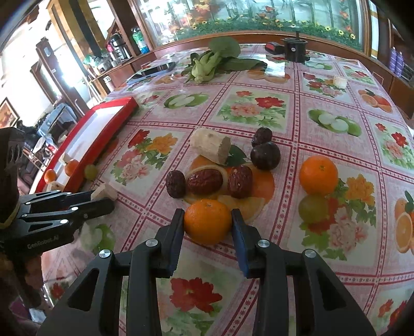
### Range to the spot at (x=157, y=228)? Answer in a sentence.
The spot at (x=157, y=228) sits 5in from the camera.

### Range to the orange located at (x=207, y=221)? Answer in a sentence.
The orange located at (x=207, y=221) sits 4in from the camera.

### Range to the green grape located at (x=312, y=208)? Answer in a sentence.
The green grape located at (x=312, y=208) sits 4in from the camera.

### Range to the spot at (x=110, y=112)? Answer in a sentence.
The spot at (x=110, y=112) sits 13in from the camera.

